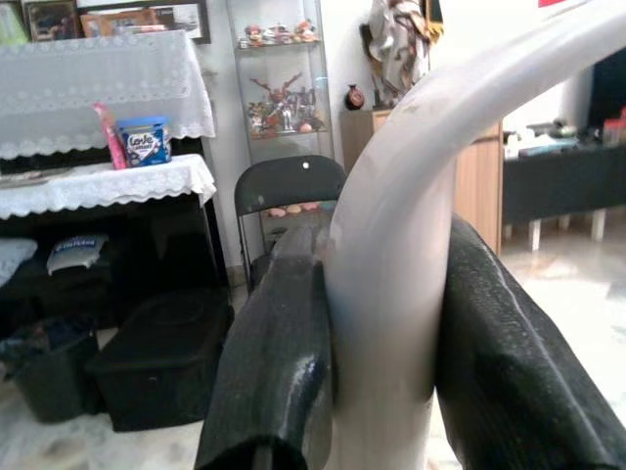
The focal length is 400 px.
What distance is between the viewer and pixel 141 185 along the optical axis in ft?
4.398

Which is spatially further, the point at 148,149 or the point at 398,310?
the point at 148,149

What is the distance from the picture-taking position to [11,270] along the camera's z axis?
1283 mm

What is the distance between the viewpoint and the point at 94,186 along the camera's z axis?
4.298 feet

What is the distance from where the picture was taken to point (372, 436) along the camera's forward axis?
7.7 cm

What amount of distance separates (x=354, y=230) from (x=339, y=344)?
2.1 centimetres

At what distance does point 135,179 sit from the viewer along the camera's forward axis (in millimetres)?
1332

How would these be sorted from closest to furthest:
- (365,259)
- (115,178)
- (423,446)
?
(365,259) < (423,446) < (115,178)

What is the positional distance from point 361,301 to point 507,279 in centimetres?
2.6

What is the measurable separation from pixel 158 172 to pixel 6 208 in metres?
0.489

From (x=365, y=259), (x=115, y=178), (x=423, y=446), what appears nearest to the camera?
(x=365, y=259)

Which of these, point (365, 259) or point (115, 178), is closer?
point (365, 259)

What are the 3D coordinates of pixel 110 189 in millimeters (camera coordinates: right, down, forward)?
(-691, -134, 1323)

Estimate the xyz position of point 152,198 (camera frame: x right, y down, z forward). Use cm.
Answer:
(-58.4, -11.1, 140.9)

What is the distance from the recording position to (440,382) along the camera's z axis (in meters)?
0.072

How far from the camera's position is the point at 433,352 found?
0.233 ft

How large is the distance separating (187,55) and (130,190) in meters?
0.541

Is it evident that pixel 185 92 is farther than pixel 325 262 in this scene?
Yes

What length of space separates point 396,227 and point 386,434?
0.147 ft

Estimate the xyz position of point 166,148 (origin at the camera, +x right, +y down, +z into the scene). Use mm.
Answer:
(-527, -287, 1398)

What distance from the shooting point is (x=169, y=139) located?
1.525m

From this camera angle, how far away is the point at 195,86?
1.478 m
